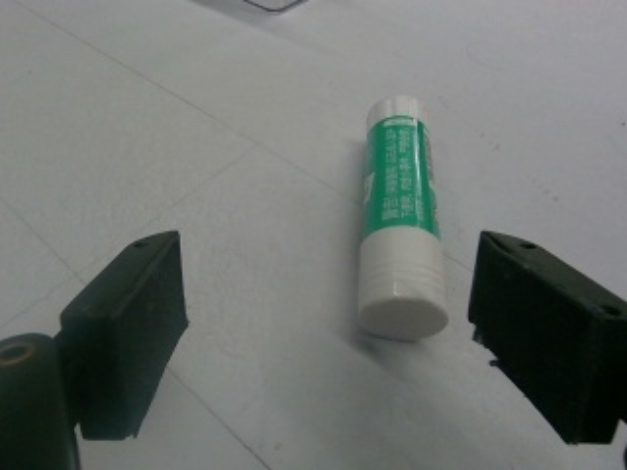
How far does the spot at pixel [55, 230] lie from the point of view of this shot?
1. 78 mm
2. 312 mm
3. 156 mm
3

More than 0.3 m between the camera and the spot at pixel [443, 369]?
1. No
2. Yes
1

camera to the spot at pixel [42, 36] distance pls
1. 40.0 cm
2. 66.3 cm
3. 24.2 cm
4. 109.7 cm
3

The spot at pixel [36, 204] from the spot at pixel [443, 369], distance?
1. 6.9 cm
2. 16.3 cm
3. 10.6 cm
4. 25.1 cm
2

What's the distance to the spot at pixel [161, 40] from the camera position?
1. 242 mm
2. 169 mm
1

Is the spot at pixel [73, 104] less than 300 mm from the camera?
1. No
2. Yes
2

